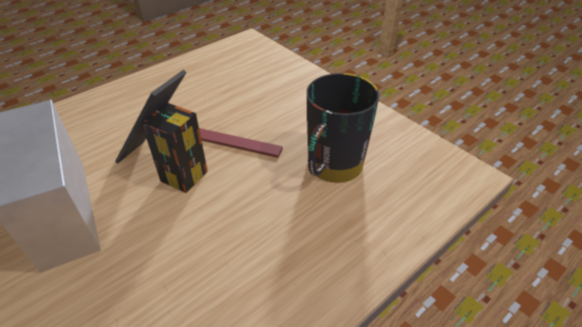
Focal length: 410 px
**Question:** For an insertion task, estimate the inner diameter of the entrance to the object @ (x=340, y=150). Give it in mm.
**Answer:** 85

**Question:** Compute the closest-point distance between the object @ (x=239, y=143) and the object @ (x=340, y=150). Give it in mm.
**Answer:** 42

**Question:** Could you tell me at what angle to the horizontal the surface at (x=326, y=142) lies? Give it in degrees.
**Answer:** 87

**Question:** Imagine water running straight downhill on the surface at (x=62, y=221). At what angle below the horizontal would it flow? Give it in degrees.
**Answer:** 90

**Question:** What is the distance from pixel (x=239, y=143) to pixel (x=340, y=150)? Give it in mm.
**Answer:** 170

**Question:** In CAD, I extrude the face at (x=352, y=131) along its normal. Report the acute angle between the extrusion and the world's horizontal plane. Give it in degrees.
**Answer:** 2

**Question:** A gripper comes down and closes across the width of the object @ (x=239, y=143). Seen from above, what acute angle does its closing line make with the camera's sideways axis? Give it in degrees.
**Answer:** 71

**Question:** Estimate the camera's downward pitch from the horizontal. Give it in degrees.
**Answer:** 44

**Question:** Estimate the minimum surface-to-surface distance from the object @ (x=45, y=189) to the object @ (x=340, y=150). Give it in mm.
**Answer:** 260

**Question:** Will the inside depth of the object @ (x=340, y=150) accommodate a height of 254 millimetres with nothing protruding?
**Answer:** No.

